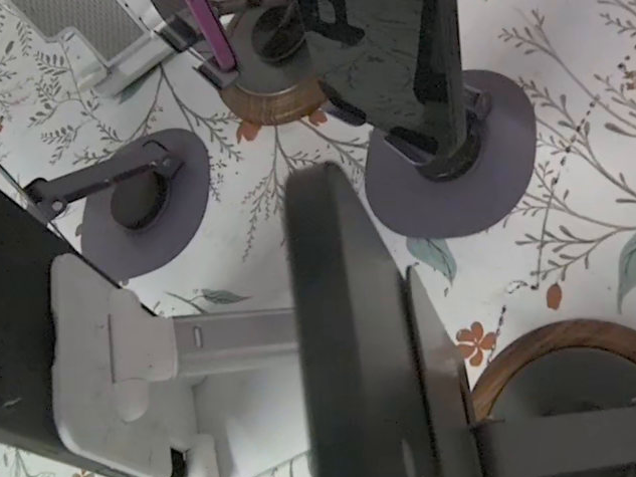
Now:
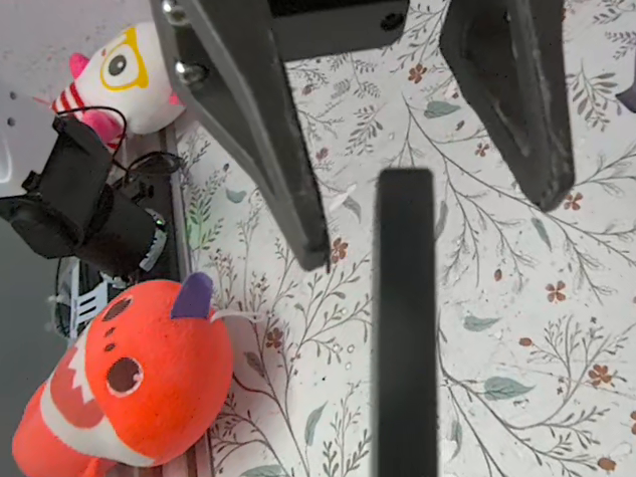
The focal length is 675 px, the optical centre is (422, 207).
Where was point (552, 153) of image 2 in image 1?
moved
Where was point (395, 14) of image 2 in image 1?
moved
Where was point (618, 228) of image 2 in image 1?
hidden
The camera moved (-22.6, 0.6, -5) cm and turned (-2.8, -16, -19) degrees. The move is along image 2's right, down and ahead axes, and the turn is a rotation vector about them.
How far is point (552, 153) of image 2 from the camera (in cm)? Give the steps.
Same point in image 1: it moved, so can't triangulate
Estimated depth ≈ 15.4 cm
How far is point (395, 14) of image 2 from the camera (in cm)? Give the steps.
Same point in image 1: it moved, so can't triangulate
Estimated depth ≈ 20.1 cm
